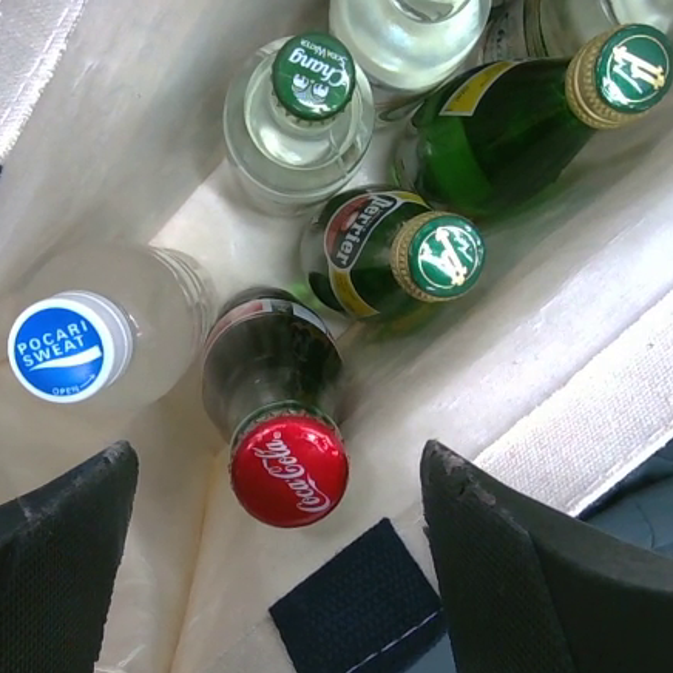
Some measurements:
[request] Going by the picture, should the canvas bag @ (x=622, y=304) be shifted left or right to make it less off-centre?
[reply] Left
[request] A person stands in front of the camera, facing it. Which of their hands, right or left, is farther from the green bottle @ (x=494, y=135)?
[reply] Right
